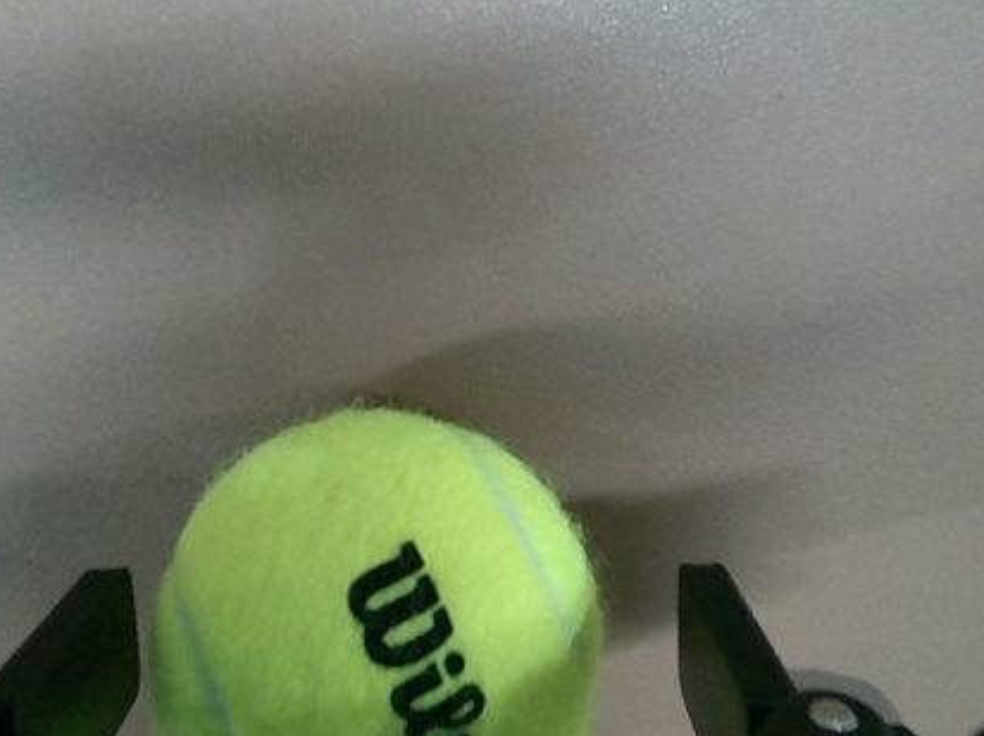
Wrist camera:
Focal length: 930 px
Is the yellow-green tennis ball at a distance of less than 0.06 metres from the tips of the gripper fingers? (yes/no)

Yes.

